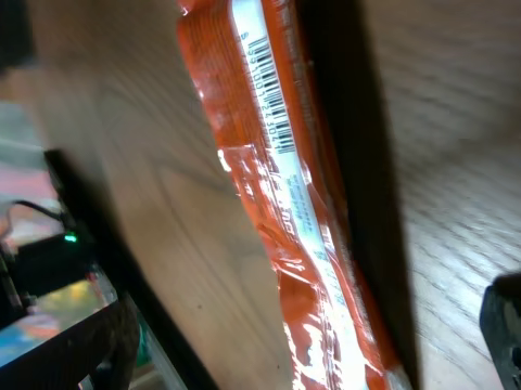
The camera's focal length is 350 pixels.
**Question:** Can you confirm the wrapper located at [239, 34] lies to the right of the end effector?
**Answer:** No

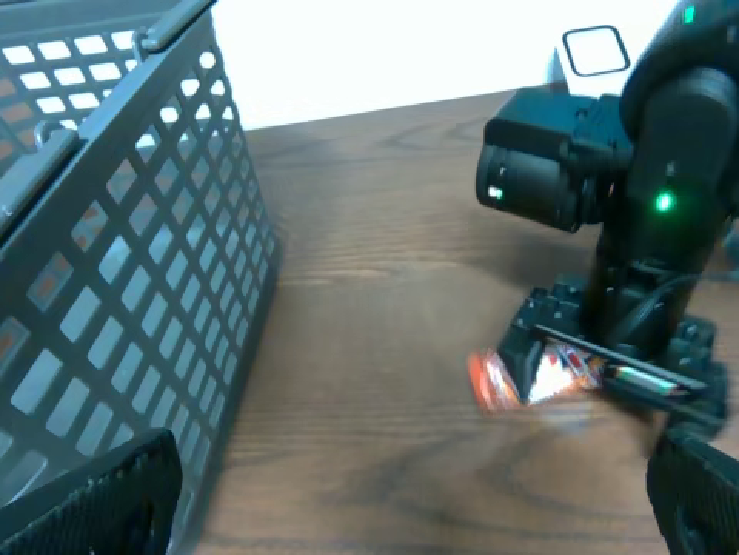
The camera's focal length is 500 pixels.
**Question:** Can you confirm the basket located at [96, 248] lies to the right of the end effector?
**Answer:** No

